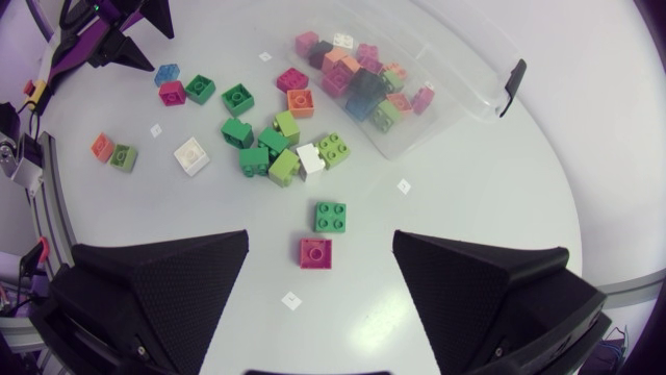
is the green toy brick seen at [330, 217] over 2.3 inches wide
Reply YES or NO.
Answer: NO.
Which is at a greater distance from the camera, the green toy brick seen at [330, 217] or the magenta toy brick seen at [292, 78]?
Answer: magenta toy brick
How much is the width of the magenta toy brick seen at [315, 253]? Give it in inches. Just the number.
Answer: 1.2
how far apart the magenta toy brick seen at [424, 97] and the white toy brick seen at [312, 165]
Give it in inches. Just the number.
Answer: 5.2
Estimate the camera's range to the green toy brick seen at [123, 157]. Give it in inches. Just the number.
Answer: 8.9
